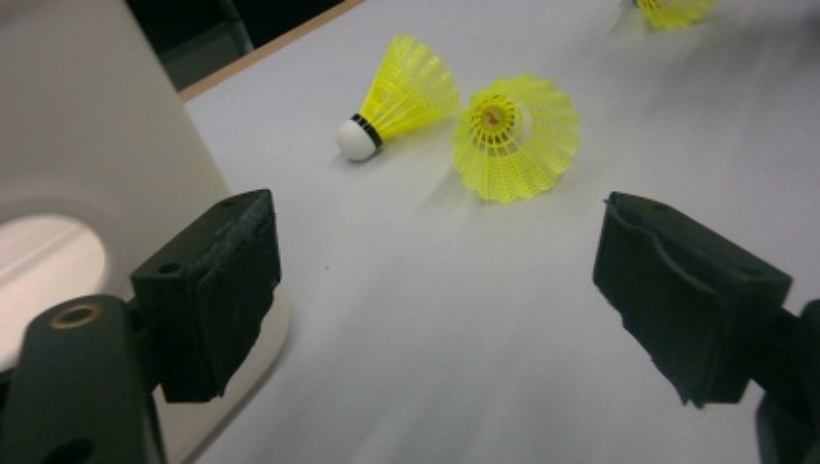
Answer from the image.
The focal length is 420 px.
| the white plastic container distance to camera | 10.1 cm |
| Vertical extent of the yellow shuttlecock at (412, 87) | 5.3 cm |
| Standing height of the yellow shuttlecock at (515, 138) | 4.6 cm |
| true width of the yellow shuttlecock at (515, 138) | 6.0 cm |
